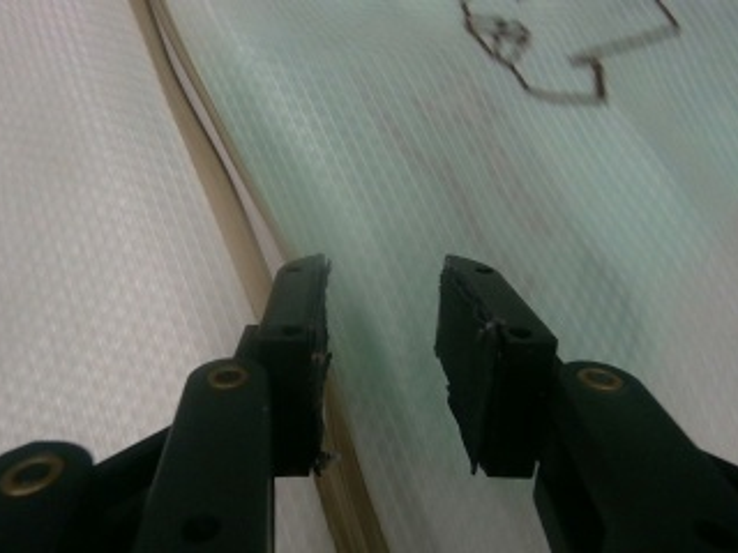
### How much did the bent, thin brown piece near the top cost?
Can't tell from the photo.

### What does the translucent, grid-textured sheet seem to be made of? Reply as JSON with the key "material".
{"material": "plastic"}

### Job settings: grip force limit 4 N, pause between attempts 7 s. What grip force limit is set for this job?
The grip force limit is set to 4 N.

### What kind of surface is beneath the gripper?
It is a pale, translucent surface with a fine grid texture and a tan strip running along it.

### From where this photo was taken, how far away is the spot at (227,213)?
6.0in

